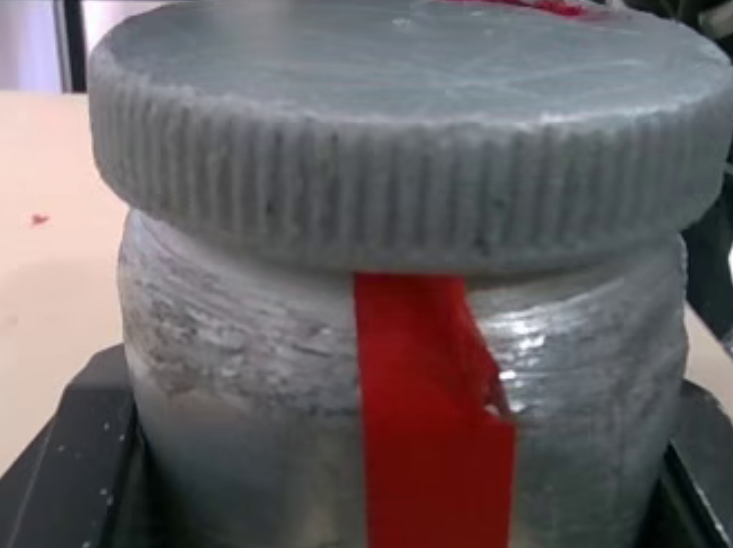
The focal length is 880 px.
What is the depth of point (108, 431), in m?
0.07
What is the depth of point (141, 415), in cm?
7.3
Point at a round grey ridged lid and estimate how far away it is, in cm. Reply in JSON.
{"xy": [359, 128], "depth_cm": 5.4}
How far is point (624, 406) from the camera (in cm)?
6.3
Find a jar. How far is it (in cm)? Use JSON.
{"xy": [306, 143], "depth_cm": 5.5}
